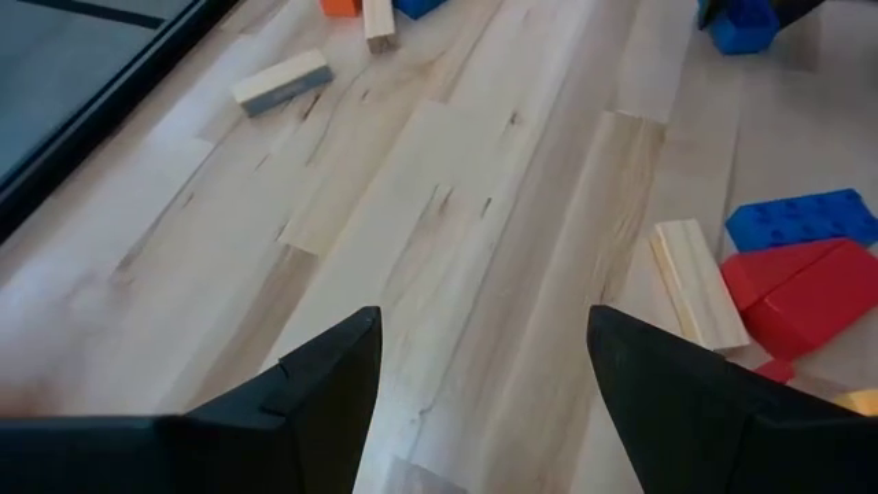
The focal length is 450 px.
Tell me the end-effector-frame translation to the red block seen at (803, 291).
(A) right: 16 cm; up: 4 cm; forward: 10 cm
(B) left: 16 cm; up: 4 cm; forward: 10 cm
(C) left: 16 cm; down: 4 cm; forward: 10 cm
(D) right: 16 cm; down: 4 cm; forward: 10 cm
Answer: D
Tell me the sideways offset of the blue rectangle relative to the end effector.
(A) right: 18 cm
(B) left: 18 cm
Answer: A
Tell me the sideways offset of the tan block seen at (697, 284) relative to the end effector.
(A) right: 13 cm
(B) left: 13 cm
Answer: A
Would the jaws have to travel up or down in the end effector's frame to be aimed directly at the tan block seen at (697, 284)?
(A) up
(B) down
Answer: B
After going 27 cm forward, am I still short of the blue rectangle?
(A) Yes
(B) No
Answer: B
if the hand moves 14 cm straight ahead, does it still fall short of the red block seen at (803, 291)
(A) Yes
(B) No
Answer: B
